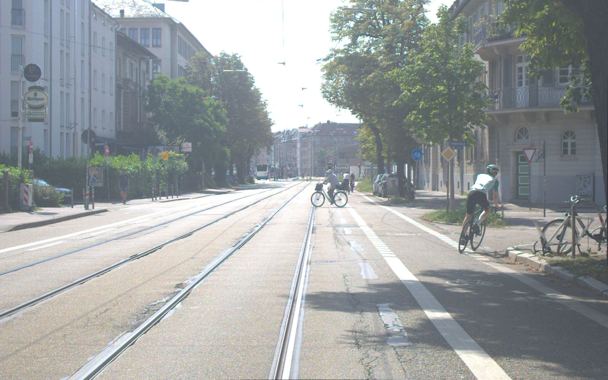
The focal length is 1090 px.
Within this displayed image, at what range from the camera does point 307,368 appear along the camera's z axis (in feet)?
27.7

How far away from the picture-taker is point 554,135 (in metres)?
50.8

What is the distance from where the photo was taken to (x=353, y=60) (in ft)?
203

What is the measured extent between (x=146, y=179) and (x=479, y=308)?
54229mm

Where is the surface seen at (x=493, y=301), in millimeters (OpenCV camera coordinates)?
(2327, 1395, 13164)

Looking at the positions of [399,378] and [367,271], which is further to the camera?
[367,271]

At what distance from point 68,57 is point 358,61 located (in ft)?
67.3

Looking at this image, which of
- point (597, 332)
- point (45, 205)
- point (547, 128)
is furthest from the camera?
point (547, 128)

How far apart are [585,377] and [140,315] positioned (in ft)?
17.0

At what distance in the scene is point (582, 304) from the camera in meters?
13.1

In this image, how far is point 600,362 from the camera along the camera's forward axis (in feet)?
29.3

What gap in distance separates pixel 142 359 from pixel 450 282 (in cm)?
729

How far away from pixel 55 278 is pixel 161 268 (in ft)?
6.73

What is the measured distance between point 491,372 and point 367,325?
2689 millimetres

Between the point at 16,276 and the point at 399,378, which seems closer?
the point at 399,378

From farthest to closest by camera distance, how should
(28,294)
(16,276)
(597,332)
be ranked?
(16,276), (28,294), (597,332)

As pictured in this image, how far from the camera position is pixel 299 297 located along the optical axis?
13.4 meters

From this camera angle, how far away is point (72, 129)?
7164 centimetres

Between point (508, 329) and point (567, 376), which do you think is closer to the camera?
point (567, 376)

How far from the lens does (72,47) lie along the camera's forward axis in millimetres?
71926

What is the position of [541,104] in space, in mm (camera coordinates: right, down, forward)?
(11351, -3864, 51298)

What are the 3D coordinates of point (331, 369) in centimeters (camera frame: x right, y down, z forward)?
(22, 140, 834)

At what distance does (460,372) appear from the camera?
8219 millimetres
